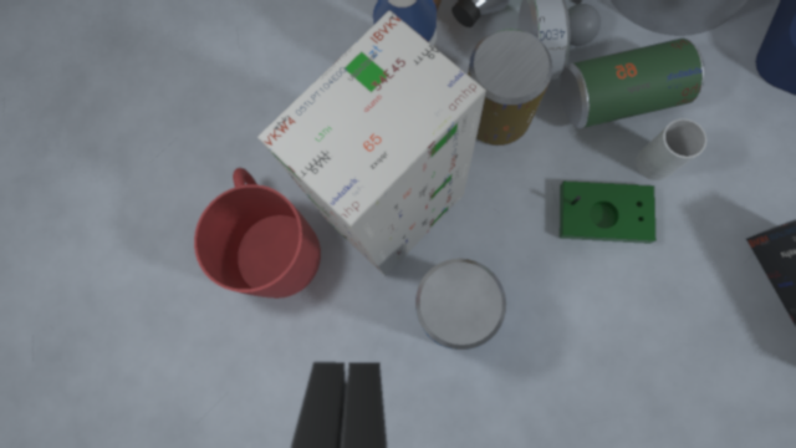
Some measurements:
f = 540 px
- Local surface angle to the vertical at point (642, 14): 1 deg
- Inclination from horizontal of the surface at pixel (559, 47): 47 deg
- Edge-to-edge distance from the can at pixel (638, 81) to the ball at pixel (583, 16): 3.0 centimetres
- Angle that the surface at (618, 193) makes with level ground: 0 deg
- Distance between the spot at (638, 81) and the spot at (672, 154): 7.9 centimetres
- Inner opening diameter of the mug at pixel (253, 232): 9.1 centimetres
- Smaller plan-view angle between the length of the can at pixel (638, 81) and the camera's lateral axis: 12 deg
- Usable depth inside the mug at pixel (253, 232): 9.5 centimetres
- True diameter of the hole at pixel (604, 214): 2.9 centimetres
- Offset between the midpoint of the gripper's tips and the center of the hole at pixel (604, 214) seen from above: 23.6 centimetres
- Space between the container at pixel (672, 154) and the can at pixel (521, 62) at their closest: 11.5 centimetres
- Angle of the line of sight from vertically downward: 13 deg
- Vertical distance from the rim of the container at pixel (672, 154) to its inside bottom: 6.6 centimetres
